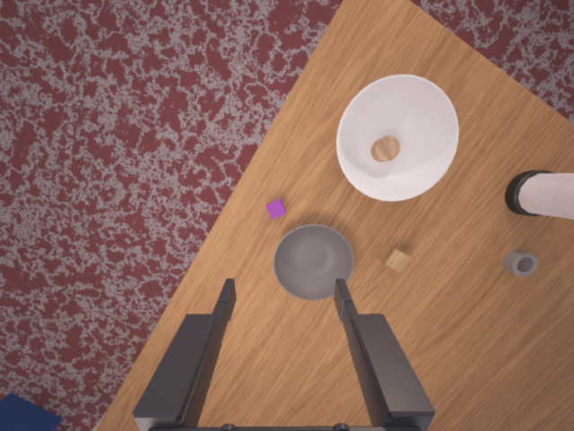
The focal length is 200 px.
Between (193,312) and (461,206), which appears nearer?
(461,206)

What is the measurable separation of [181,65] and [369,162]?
139.2 cm

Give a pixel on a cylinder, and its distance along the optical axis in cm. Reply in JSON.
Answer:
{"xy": [386, 149], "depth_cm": 37.7}

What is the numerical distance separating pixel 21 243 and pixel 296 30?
2.320 metres

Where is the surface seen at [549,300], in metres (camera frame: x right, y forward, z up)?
(0.580, 0.450, -0.187)

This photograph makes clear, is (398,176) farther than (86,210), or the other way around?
(86,210)

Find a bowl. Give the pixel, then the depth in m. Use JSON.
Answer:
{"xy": [312, 261], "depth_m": 0.440}

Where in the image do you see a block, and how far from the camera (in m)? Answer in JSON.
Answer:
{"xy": [275, 208], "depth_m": 0.395}

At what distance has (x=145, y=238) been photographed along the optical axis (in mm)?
1409

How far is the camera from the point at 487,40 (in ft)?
3.852

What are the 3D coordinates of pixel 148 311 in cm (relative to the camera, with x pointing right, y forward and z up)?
(-102.4, 150.3, -70.6)

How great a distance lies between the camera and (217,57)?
1.212 m

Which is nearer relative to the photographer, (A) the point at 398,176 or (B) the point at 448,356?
(A) the point at 398,176

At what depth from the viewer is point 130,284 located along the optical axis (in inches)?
57.84

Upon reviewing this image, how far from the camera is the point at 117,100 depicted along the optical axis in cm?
126.0

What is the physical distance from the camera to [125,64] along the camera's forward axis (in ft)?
4.020

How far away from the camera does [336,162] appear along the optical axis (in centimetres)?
40.7

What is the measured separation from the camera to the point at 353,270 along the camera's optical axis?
446mm

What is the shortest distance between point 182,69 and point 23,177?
1287 mm

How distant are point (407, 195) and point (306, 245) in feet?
0.692
